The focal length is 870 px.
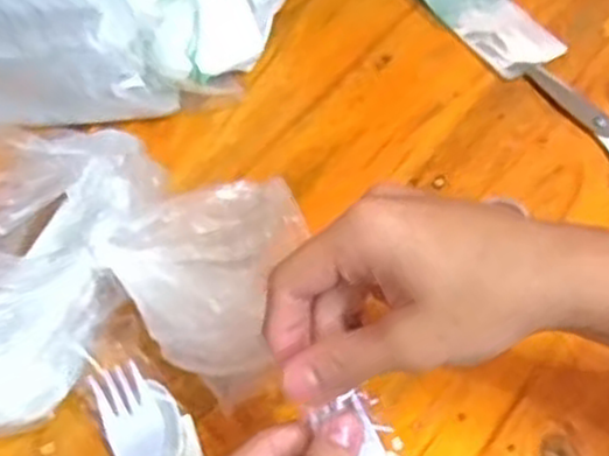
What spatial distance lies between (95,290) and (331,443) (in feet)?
0.529

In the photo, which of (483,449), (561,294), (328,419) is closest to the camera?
(561,294)

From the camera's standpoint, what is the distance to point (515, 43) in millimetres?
592

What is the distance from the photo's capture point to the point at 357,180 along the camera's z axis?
0.541 m

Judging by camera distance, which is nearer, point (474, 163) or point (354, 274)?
point (354, 274)

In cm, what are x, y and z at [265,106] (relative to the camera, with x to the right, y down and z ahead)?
(-2.4, -7.9, 57.7)

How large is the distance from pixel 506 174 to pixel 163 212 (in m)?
0.207

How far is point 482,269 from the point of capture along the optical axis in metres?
0.331

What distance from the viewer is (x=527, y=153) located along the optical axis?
0.543 m

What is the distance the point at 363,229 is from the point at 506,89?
0.276 meters

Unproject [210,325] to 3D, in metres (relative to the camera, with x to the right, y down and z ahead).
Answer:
(-0.045, 0.048, 0.440)

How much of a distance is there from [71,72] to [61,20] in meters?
0.040

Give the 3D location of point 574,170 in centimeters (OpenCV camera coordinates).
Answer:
(16.9, -3.6, 53.3)

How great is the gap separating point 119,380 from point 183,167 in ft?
0.493

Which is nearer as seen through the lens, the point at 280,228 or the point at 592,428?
the point at 592,428

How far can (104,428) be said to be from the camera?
1.490 ft

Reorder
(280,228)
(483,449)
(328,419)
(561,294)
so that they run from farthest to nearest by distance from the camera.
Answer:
1. (280,228)
2. (483,449)
3. (328,419)
4. (561,294)

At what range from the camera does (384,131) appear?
1.825 ft

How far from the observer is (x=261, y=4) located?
22.70 inches

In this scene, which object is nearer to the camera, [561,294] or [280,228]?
[561,294]

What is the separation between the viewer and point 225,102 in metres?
0.578

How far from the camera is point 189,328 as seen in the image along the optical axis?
0.445 metres

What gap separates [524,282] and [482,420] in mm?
146
